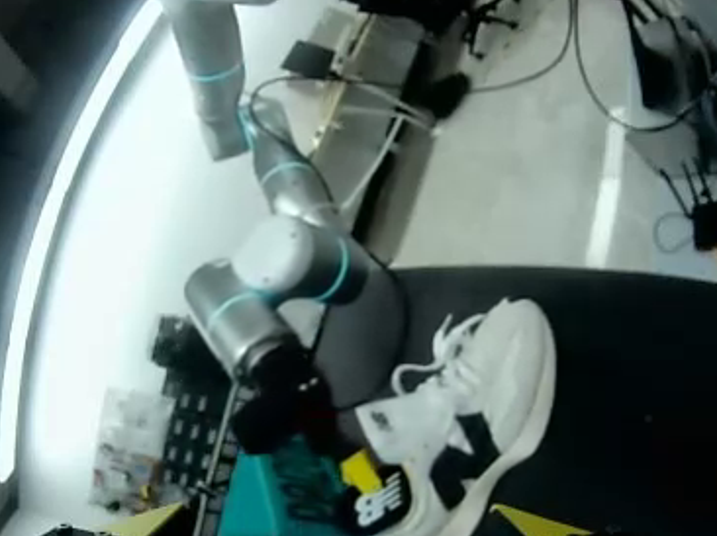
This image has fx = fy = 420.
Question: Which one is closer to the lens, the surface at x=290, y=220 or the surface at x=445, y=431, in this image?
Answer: The surface at x=445, y=431.

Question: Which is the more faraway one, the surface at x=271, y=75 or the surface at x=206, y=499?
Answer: The surface at x=271, y=75.

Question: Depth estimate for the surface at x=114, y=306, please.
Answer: Roughly 2.82 m.

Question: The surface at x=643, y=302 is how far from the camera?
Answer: Roughly 0.29 m.

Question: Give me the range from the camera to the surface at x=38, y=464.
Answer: Roughly 2.54 m.

